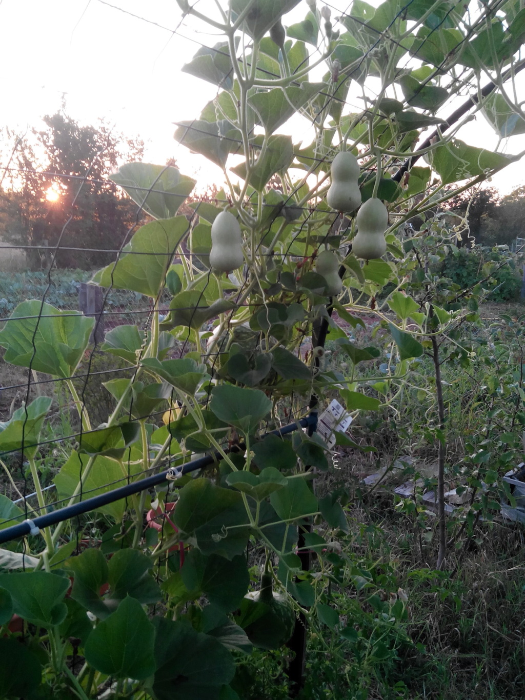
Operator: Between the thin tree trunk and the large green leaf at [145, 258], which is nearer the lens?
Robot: The large green leaf is nearer.
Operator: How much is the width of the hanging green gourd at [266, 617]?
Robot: roughly 0.15 m
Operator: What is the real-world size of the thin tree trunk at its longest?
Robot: I make the thin tree trunk about 1.03 m.
